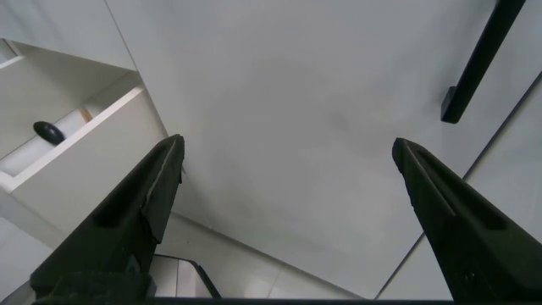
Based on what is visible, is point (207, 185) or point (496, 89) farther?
point (207, 185)

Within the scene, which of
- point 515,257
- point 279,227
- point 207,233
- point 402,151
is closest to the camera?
point 515,257

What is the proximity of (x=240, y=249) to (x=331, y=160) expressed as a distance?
1.426ft

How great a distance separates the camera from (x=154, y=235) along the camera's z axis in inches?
3.53

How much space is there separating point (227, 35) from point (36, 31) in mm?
349

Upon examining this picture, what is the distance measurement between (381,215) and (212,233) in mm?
477

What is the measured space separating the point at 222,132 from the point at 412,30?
252 millimetres

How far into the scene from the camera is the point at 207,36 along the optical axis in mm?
274

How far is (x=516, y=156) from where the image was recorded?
8.71 inches

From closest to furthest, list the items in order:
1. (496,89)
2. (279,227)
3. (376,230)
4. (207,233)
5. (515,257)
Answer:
(515,257), (496,89), (376,230), (279,227), (207,233)

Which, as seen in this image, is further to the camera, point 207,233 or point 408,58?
point 207,233

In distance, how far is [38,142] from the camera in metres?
0.617

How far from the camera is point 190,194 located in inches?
22.62

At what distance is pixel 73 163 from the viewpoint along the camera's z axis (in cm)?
35.8

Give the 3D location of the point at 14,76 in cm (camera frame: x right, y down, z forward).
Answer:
(-51.2, -15.6, 54.8)

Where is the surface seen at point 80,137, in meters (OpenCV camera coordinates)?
(-0.245, -0.021, 0.355)

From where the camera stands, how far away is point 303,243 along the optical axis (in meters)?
0.484

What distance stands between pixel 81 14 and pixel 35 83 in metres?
0.358

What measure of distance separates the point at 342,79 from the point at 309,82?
0.104 ft

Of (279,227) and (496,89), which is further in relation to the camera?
(279,227)

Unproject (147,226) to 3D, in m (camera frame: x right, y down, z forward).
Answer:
(-0.038, 0.023, 0.086)

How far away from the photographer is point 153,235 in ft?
0.292

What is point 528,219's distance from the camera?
0.252 meters
